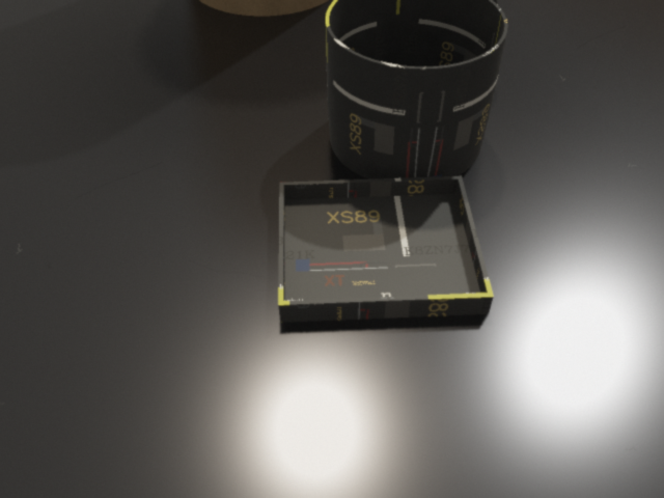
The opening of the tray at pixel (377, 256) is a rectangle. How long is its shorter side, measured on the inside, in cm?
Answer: Roughly 6.0 cm
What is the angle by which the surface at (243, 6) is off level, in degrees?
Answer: Roughly 85 deg
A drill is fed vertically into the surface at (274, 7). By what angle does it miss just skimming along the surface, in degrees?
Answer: Roughly 5 deg
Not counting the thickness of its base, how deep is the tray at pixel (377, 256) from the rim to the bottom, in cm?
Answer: Roughly 0.8 cm
